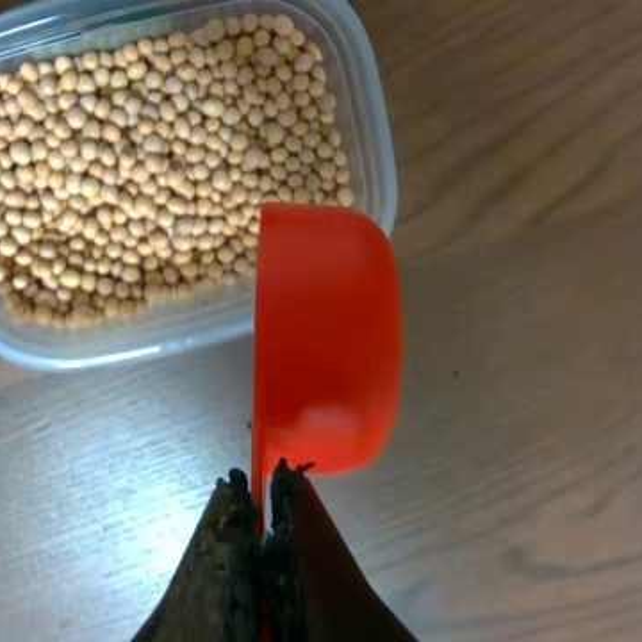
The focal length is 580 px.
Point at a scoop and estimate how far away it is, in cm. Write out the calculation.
Location: (329, 304)
Opposite edges: (325, 473), (331, 207)
Size in the image = √((331 − 325)² + (473 − 207)²) = 266 px
True size ≈ 5.2 cm
Depth = focal length × true size / size in the image = 580 × 5.2 / 266 = 11.3 cm
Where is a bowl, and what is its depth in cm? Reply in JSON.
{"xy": [43, 29], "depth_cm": 18.1}
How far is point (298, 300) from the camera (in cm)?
10.5
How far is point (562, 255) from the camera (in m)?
0.298
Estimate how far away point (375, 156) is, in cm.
20.2
